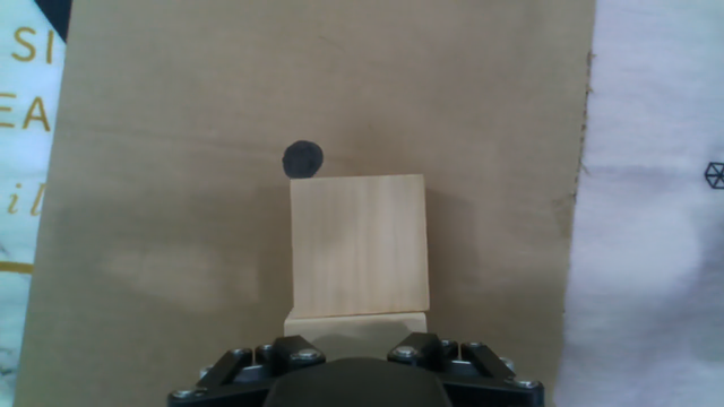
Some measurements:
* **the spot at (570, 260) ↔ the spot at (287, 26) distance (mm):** 207
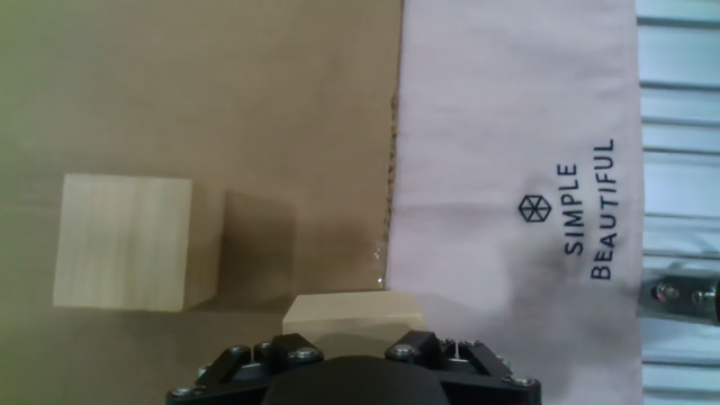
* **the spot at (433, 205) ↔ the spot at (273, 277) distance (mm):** 103
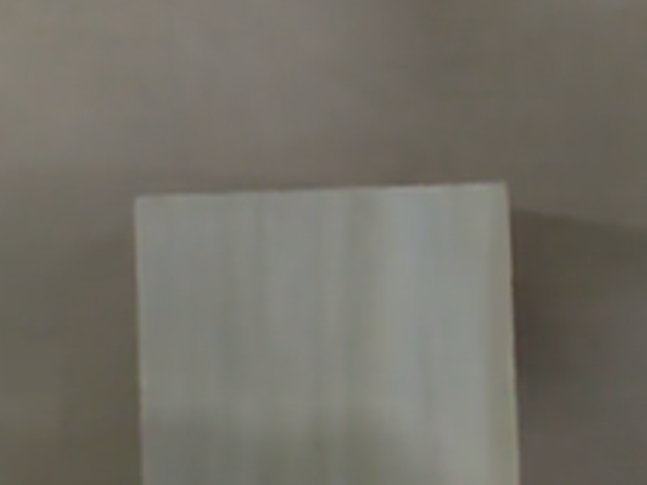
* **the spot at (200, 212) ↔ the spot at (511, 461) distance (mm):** 63
